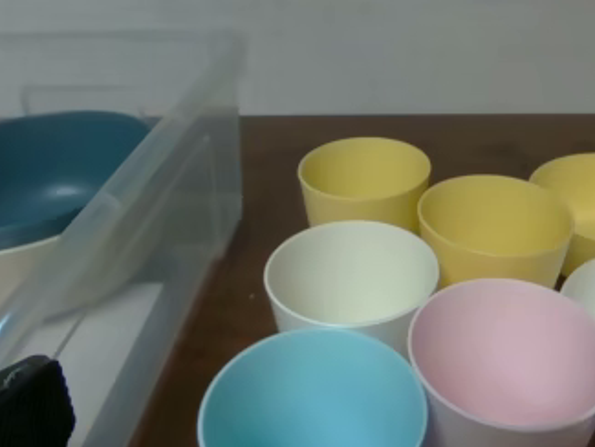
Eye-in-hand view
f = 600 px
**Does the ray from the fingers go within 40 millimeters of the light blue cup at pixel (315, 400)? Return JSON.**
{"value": false}

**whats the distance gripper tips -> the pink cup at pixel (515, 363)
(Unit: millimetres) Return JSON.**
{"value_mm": 186}

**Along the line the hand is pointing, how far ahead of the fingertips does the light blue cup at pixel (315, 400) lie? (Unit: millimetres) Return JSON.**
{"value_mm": 115}

